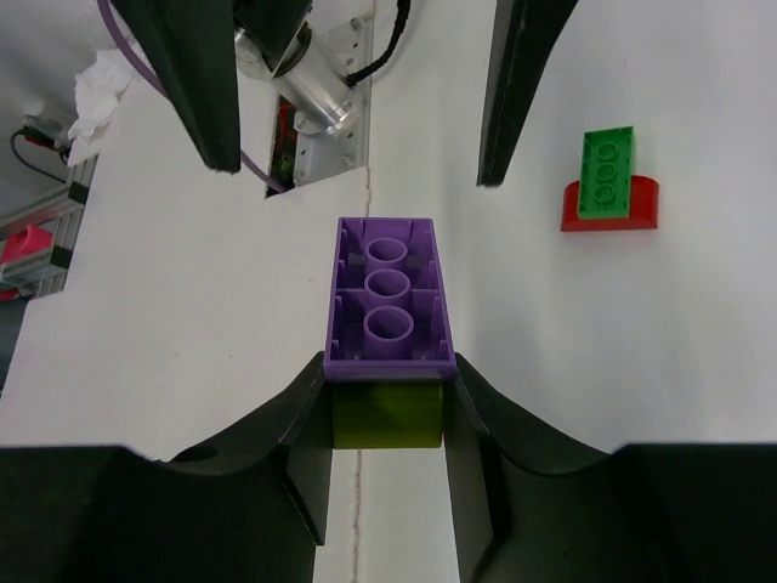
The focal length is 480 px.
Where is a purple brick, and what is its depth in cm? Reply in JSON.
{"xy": [390, 328], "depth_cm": 13.2}
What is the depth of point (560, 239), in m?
0.350
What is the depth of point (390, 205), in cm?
43.7
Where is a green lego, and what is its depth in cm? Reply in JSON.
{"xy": [608, 148], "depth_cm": 32.5}
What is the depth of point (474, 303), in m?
0.368
